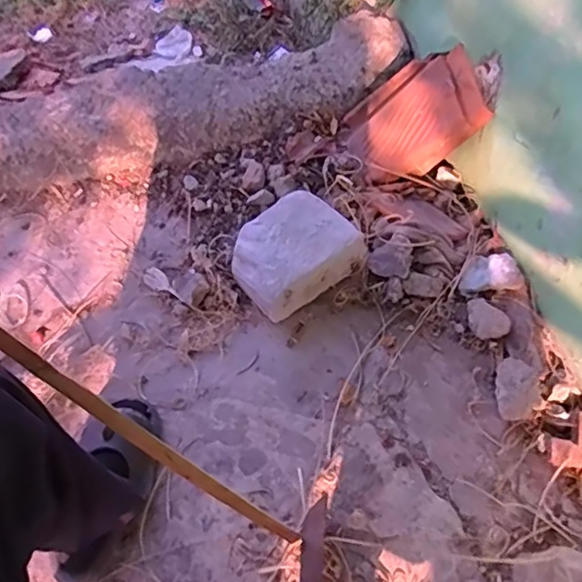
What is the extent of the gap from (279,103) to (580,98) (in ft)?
2.339

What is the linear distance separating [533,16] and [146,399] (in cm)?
93.0

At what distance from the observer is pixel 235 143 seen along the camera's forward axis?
1404 millimetres

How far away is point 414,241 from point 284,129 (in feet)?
1.497

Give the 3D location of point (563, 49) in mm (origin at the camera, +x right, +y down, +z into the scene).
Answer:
(432, -382, 926)

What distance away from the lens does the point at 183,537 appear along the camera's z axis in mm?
892

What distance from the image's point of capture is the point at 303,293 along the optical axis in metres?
1.118

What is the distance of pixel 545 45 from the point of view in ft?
3.166

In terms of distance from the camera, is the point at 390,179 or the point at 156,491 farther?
the point at 390,179

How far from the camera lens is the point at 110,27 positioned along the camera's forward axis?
8.147 feet

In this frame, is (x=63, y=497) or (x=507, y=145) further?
(x=507, y=145)

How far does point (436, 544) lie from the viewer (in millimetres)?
890

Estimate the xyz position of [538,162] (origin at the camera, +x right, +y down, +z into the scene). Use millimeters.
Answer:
(445, -230, 1048)

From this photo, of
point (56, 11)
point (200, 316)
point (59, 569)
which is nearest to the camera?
point (59, 569)

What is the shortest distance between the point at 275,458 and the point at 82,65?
5.967ft

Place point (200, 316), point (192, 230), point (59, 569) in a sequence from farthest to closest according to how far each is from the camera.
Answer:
point (192, 230)
point (200, 316)
point (59, 569)

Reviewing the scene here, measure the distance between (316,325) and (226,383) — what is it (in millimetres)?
206

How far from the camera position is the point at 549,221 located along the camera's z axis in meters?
1.041

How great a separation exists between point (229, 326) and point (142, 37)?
1.825 m

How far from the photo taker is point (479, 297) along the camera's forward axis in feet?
3.739

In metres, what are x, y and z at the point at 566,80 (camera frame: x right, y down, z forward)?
(0.442, -0.338, 0.939)

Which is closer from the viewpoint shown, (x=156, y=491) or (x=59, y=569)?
(x=59, y=569)

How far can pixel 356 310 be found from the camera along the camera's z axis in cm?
115.0
